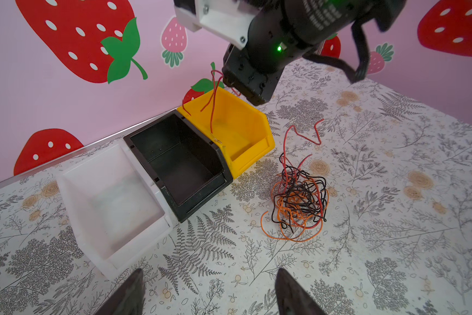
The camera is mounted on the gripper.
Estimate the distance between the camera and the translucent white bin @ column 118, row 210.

34.9 centimetres.

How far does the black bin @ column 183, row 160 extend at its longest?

18.5 centimetres.

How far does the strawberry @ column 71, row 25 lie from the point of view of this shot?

33.3 centimetres.

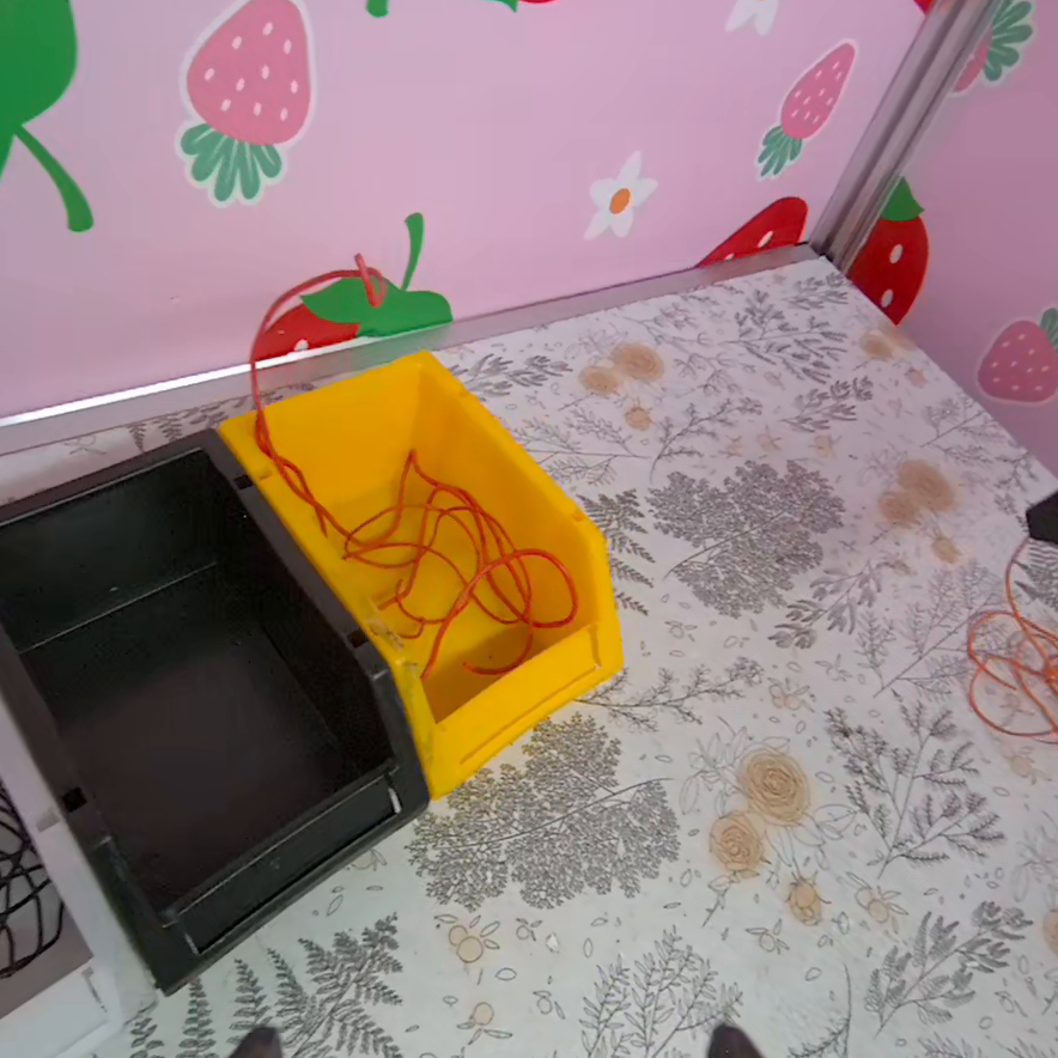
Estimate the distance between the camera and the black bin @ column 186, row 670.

38.3 centimetres.

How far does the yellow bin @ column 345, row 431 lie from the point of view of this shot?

41.0 centimetres.

